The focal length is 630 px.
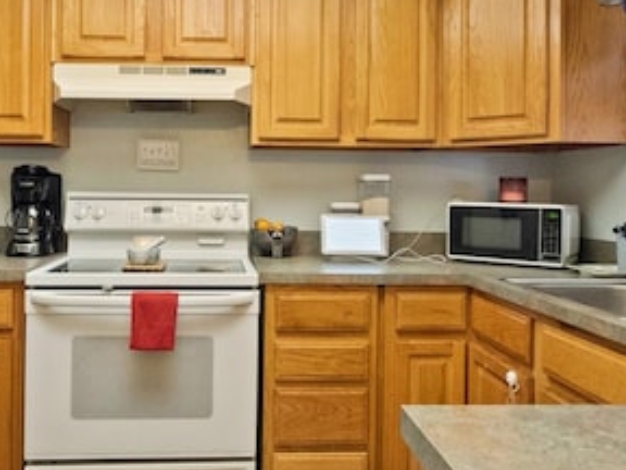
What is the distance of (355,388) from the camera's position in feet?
7.41

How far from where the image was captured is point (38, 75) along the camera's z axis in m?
2.36

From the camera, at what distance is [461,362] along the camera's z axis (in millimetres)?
2313

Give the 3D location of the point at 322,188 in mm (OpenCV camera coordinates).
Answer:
(33, -216, 2852)

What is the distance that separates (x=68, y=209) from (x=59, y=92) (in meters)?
0.49

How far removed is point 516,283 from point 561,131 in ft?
2.21

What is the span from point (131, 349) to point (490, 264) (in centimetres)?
147

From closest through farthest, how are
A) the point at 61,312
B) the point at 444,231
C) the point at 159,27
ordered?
the point at 61,312 < the point at 159,27 < the point at 444,231

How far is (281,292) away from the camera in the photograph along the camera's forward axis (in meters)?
2.20

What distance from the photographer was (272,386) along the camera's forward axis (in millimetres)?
2209

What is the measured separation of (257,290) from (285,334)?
188mm

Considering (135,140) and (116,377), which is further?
(135,140)

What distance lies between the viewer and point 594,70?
238cm

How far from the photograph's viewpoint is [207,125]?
276cm

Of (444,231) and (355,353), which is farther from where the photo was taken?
(444,231)

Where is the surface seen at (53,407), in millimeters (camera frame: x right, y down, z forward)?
(-868, 571, 2035)

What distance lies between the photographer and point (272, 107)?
2512 mm

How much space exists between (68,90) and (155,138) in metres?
0.48

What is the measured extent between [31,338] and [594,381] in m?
1.67

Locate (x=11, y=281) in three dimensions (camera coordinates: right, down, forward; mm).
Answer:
(-1024, 156, 2050)

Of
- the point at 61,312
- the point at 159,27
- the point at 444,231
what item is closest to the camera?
the point at 61,312

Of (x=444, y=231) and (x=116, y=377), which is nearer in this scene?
(x=116, y=377)

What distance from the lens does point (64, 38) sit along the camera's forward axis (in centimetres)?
237
